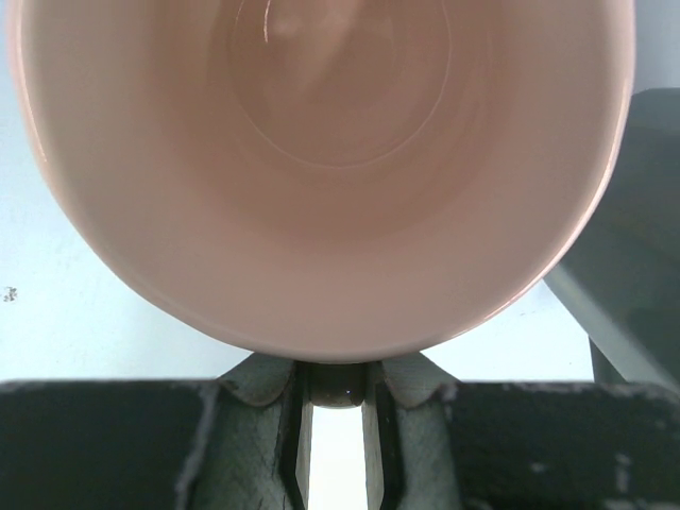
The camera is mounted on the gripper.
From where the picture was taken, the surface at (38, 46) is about 8 cm away.
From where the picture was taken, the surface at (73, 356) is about 19 cm away.
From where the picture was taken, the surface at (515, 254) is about 9 cm away.
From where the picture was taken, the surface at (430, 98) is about 13 cm away.
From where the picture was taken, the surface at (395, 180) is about 12 cm away.
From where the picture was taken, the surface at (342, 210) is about 12 cm away.
